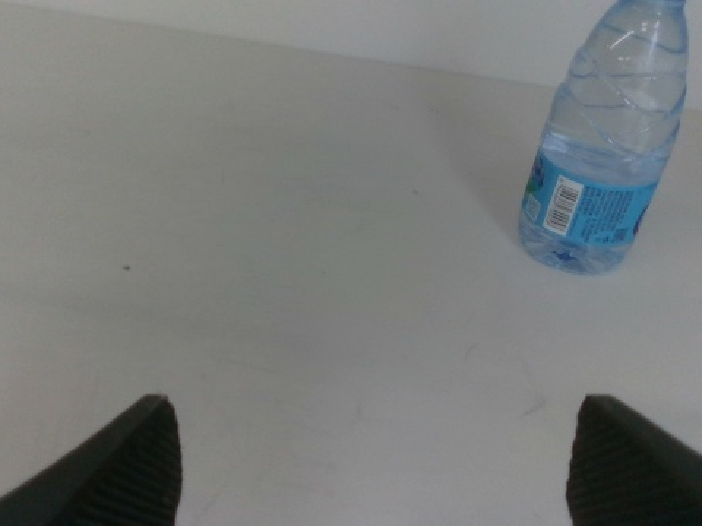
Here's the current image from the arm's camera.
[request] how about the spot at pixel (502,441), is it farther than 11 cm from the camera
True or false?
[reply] true
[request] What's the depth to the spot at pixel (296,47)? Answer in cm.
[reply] I'd say 61.0 cm.
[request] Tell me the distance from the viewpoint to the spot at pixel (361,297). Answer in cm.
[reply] 34.8 cm.
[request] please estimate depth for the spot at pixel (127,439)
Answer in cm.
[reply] About 9.6 cm from the camera.
